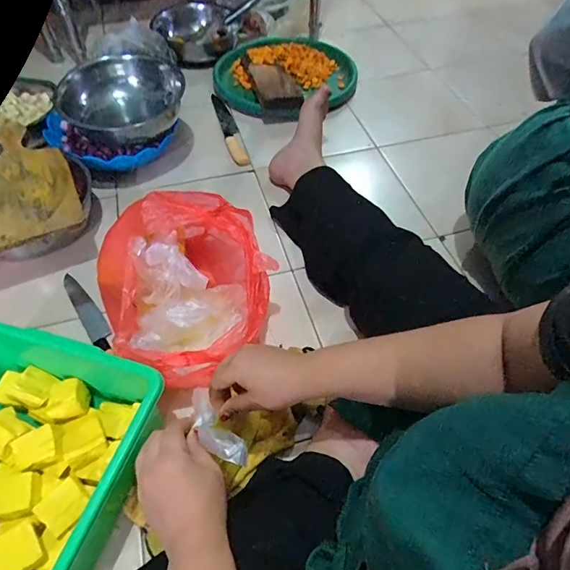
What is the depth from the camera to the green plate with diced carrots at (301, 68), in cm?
108.2
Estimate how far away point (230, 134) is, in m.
0.964
